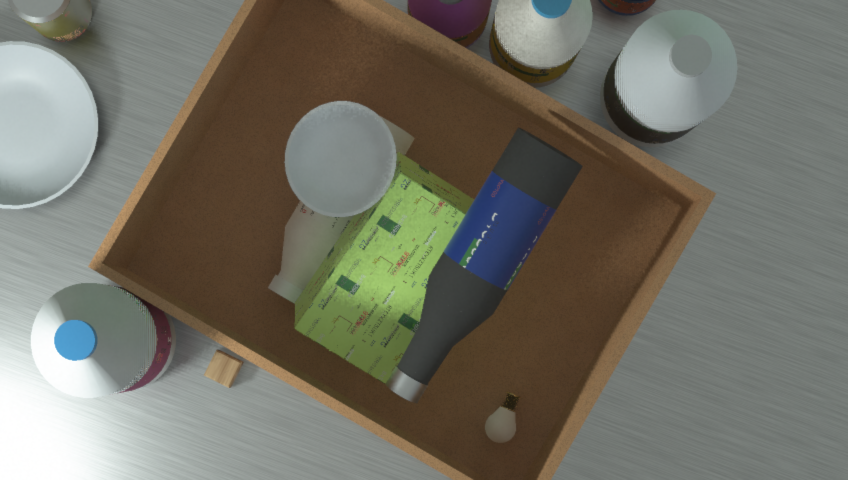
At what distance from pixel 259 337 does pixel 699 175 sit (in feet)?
1.32

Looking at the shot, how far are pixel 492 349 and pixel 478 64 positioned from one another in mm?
282

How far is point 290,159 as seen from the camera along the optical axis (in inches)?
78.80

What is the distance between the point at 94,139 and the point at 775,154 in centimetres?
58.3

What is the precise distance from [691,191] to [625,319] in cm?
12.5

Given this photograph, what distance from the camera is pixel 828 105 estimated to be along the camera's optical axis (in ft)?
6.93

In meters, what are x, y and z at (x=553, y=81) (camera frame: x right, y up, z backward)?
(0.111, 0.136, -2.097)

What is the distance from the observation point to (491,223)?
192.3 cm

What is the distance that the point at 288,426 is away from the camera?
2100mm

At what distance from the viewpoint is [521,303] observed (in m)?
2.10

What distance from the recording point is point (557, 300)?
2102mm

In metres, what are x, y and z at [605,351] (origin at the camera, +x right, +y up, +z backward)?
(0.149, -0.091, -2.008)

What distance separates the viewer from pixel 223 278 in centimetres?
210.1

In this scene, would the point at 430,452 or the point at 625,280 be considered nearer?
the point at 430,452

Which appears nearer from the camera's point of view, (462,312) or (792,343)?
(462,312)

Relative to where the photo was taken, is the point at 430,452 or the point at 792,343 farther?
the point at 792,343

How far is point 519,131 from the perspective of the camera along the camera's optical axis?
193.2 cm

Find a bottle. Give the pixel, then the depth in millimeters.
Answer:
(668, 78), 1833 millimeters
